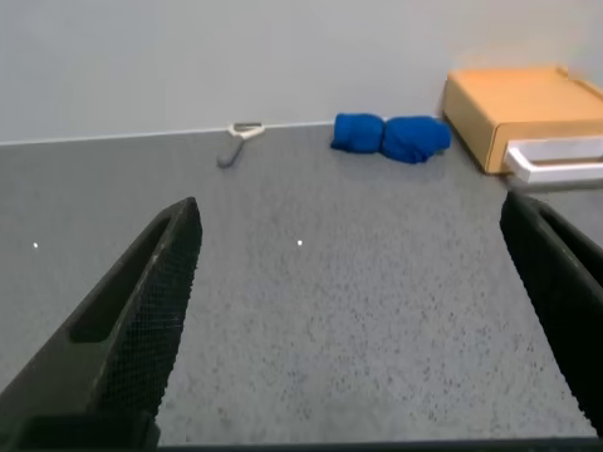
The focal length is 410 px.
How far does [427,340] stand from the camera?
34.9 centimetres

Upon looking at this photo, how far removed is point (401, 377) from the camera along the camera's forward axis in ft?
1.062

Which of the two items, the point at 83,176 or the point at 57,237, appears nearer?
the point at 57,237

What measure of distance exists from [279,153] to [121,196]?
0.777ft

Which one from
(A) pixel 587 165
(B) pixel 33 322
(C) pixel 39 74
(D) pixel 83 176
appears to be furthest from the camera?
(C) pixel 39 74

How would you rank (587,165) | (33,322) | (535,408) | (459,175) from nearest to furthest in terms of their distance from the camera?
1. (535,408)
2. (33,322)
3. (587,165)
4. (459,175)

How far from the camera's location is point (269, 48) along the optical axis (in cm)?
64.9

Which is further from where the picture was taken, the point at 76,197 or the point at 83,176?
the point at 83,176

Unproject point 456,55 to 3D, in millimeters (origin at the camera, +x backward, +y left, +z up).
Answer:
(-654, -256, 281)

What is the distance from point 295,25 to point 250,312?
463 millimetres

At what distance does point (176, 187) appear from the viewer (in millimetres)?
578

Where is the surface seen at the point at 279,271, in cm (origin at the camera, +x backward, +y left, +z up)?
(-43.0, 2.2, -4.8)

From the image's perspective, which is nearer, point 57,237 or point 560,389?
point 560,389

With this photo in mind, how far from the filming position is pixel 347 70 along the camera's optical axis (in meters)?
0.668

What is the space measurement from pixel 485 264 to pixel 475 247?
2.6 centimetres

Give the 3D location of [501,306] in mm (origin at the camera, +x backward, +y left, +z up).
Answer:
(-371, -188, -76)

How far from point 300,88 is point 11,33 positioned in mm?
452

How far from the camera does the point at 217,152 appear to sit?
0.656 m

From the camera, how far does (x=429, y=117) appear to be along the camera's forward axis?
0.599 metres

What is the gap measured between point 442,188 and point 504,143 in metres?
0.097

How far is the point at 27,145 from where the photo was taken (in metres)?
0.728

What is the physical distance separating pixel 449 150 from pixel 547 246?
56.2cm

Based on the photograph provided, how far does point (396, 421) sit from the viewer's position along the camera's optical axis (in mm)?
296
